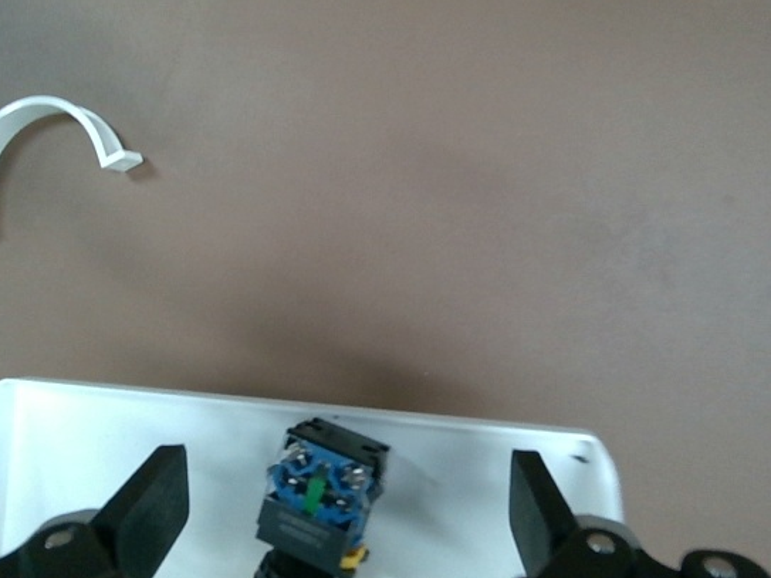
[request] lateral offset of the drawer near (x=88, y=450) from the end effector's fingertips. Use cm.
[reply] 12.2 centimetres left
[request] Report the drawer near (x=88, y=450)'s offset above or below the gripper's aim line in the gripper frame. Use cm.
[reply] 3.4 centimetres down
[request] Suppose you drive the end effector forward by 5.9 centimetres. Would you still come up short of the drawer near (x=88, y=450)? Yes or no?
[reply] yes
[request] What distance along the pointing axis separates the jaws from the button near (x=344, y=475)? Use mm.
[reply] 23 millimetres
